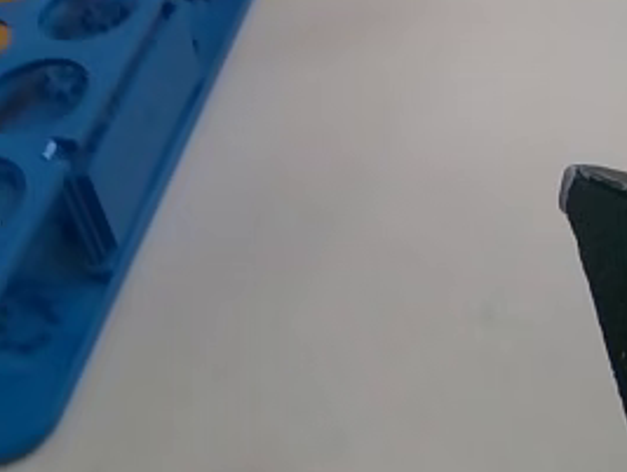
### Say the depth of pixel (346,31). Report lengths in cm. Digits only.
28.3

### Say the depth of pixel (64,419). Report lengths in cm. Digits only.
20.3

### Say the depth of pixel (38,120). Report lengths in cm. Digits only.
21.5

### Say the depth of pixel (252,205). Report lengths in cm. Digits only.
23.9

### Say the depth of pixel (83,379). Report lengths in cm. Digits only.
21.0

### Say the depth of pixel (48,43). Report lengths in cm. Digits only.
22.3

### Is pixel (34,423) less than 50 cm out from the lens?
Yep

